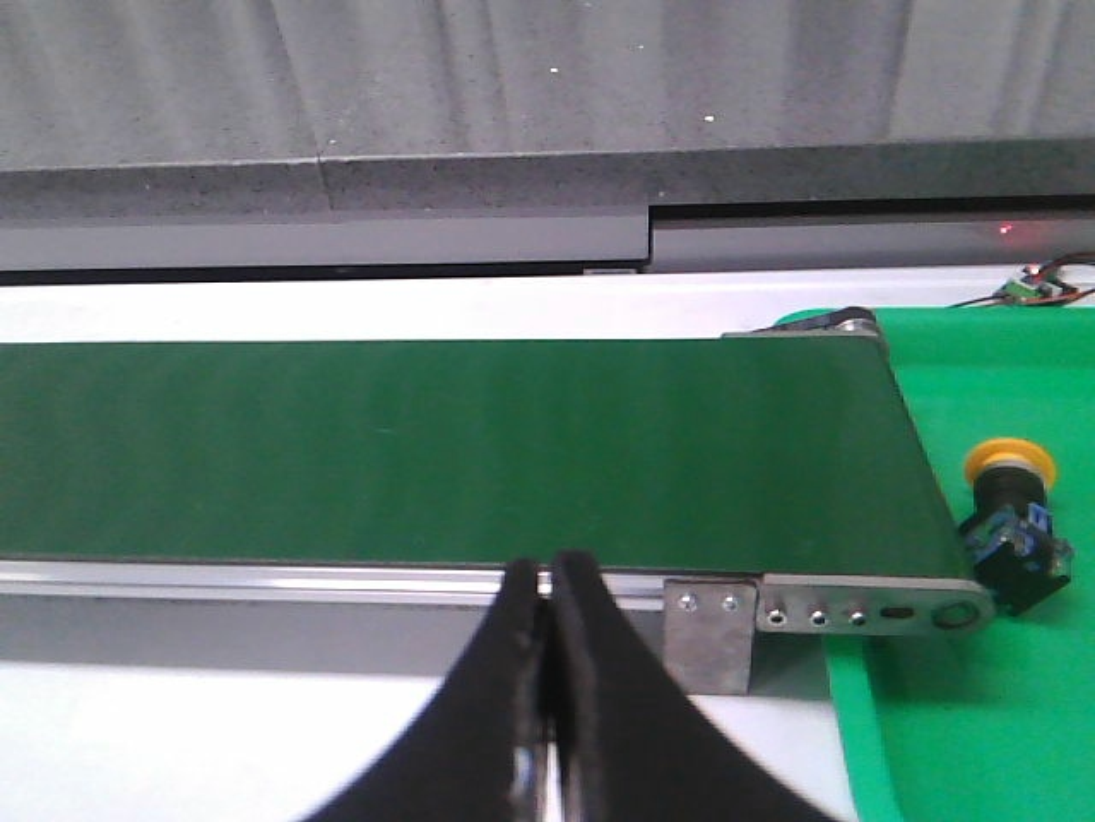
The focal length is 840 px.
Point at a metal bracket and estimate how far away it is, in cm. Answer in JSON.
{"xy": [709, 615], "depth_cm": 32.1}
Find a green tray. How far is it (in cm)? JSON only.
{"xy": [964, 728], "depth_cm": 33.0}
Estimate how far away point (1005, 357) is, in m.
0.495
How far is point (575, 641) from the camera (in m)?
0.089
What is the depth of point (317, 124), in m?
0.618
